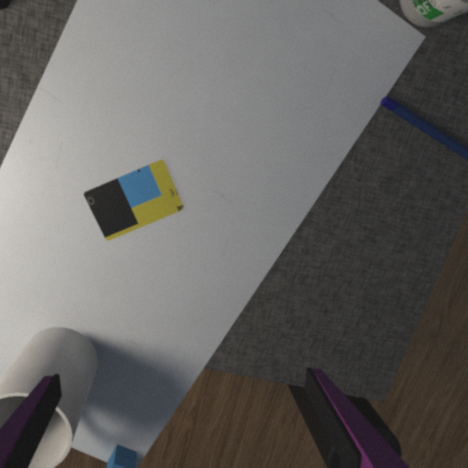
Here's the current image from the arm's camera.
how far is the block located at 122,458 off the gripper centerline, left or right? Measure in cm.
6.9 cm left.
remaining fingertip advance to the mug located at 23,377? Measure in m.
About 0.156 m.
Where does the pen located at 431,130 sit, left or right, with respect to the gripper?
Right.
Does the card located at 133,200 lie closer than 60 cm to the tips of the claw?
Yes.
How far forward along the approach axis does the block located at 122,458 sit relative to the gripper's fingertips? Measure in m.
About 0.227 m.
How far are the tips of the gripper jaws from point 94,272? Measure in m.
About 0.263 m.
